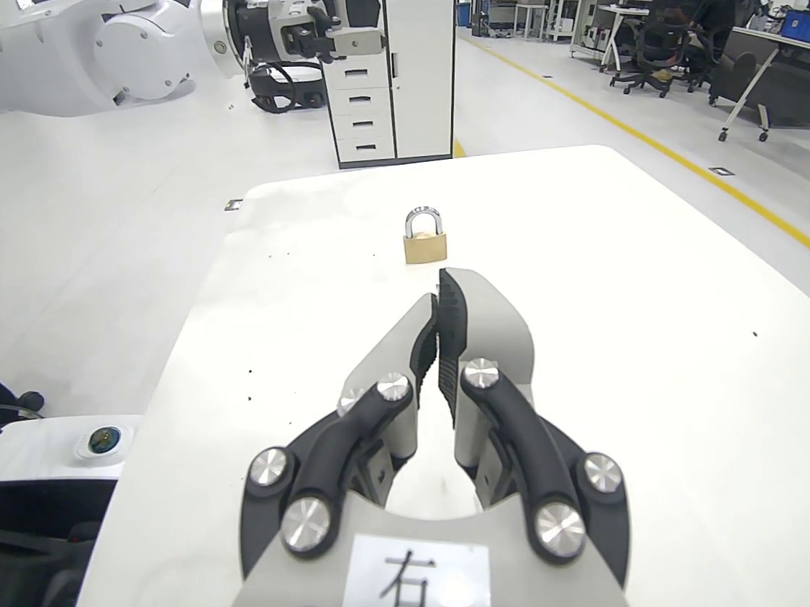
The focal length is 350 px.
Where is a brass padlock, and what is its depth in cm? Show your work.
Position in the image: (421, 247)
Edge pixels: (405, 235), (445, 235)
Apparent size = 445 - 405 = 40 px
Real size ≈ 4.1 cm
Depth = focal length · real size / apparent size = 350 · 4.1 / 40 = 35.9 cm
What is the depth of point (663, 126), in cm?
269.8
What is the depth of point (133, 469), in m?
0.223
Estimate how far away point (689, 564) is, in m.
0.161
